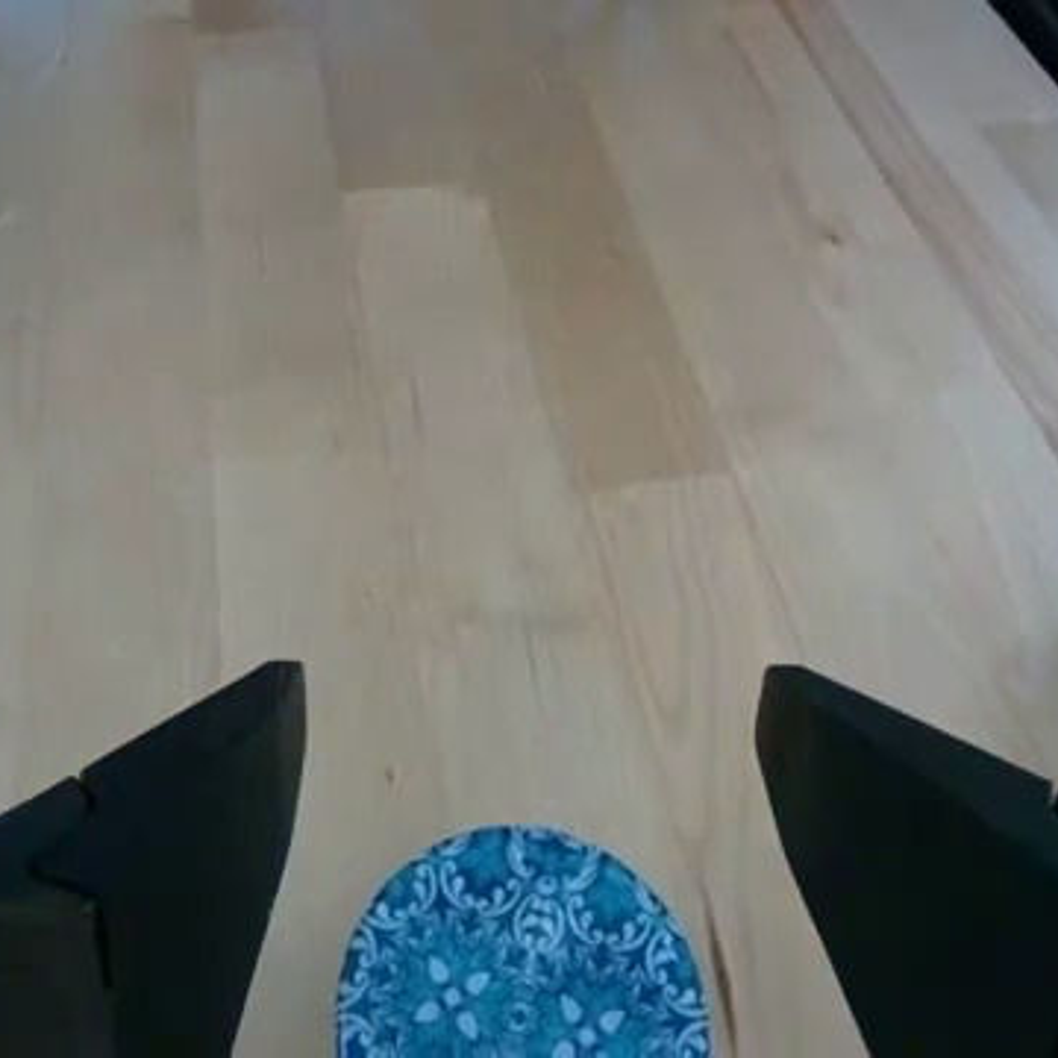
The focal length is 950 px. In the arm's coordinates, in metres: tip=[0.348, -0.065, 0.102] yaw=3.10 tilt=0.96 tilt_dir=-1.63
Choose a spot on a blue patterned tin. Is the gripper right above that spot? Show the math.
Blue patterned tin: pixel (518, 947)
Spot straight below the gripper: (487, 879)
Gap right in the picture ≈ 0.005 m
Gap up in the picture ≈ -0.011 m
Picture right, in the arm's axes = (cos(yaw), sin(yaw)) = (cos(3.10), sin(3.10)) = (-0.999, 0.042)
Picture up, in the arm's axes = (-sin(yaw), cos(yaw)) = (-0.042, -0.999)
Move = gap right × picture right + gap up × picture up = 0.005 × (-0.999, 0.042) + (-0.011) × (-0.042, -0.999) = (-0.005, 0.011) m
Target = tip + move = (0.348, -0.065) + (-0.005, 0.011) = (0.343, -0.054) m
Distance to move = √((-0.005)² + 0.011²) = 0.012 m
Lined up (within 0.02 m)? 0.012 < 0.02, so yes
